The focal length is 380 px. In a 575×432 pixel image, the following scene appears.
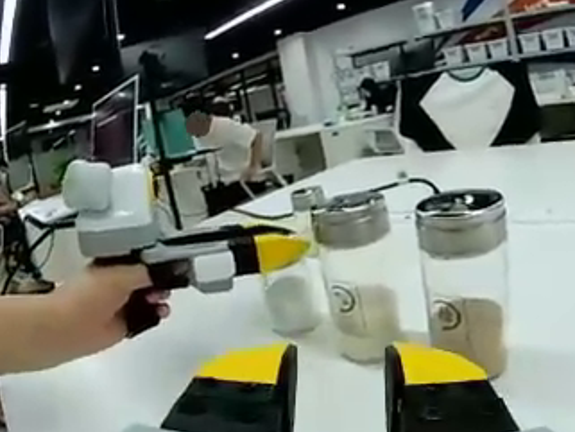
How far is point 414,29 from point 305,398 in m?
5.639

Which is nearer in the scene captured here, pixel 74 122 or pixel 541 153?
pixel 541 153

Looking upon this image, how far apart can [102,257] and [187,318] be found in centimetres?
16.6

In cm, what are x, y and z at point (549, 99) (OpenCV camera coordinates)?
(191.3, -83.0, 220.5)

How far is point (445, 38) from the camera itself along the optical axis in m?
4.528

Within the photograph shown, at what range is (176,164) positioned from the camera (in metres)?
2.271

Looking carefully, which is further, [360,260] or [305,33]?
[305,33]

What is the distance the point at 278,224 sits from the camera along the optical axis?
0.703 metres

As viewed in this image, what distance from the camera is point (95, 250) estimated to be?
26.2 cm

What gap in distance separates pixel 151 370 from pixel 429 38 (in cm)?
542.7

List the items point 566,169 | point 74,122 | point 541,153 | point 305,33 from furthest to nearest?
1. point 305,33
2. point 74,122
3. point 541,153
4. point 566,169

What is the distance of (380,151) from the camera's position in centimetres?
349.4

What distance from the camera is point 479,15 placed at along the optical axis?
164.95 inches

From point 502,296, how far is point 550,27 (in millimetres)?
5094

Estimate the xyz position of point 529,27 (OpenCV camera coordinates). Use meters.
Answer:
(3.048, -2.375, 3.665)

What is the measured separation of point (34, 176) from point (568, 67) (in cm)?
643.1

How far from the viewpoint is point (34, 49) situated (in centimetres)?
375.9

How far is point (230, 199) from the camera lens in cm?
254.4

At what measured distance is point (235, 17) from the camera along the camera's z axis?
462.3 centimetres

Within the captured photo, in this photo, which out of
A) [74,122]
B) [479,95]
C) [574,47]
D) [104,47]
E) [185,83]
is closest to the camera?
[104,47]

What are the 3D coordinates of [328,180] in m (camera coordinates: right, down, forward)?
(0.112, -0.098, 1.030)

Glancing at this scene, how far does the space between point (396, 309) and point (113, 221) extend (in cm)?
21.9

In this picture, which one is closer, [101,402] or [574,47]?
[101,402]
